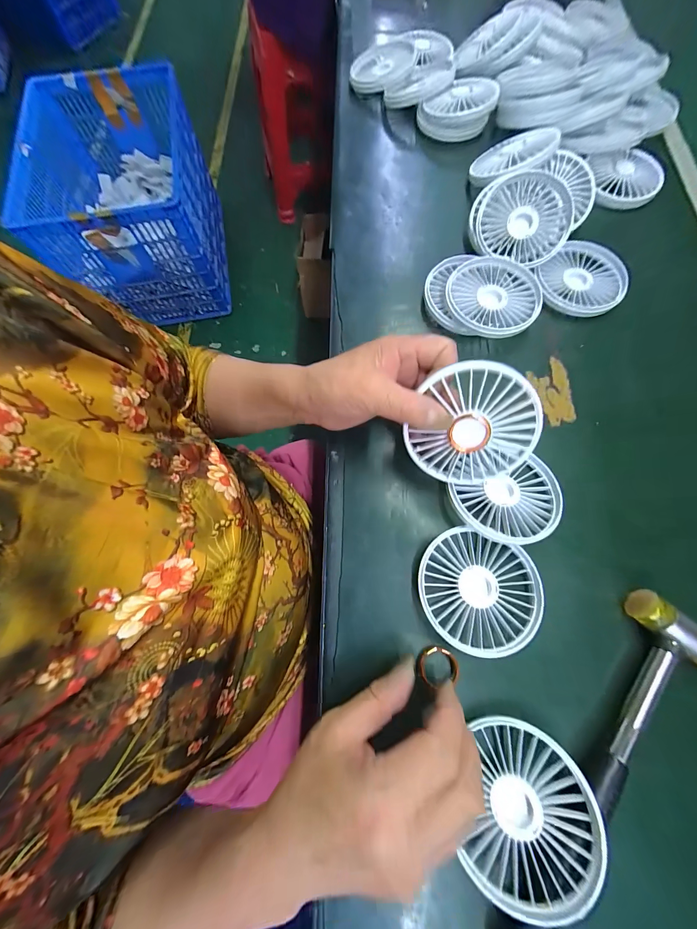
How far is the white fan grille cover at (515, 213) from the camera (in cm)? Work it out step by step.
Opposite edges: (475, 220), (573, 220)
Actual span ≈ 10.2 cm
Span in the image = 573 − 475 = 98 px
Focal length ≈ 310 px
Depth = focal length × actual span ÷ span in the image = 310 × 10.2 ÷ 98 = 32.3 cm
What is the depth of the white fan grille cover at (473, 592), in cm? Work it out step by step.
Opposite edges: (476, 531), (476, 657)
Actual span ≈ 9.6 cm
Span in the image = 657 − 531 = 126 px
Depth = focal length × actual span ÷ span in the image = 310 × 9.6 ÷ 126 = 23.6 cm
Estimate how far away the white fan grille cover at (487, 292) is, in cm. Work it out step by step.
Opposite edges: (445, 296), (542, 296)
Actual span ≈ 9.5 cm
Span in the image = 542 − 445 = 97 px
Depth = focal length × actual span ÷ span in the image = 310 × 9.5 ÷ 97 = 30.4 cm
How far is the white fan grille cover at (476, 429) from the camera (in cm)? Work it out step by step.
Opposite edges: (403, 426), (543, 426)
Actual span ≈ 9.7 cm
Span in the image = 543 − 403 = 140 px
Depth = focal length × actual span ÷ span in the image = 310 × 9.7 ÷ 140 = 21.5 cm
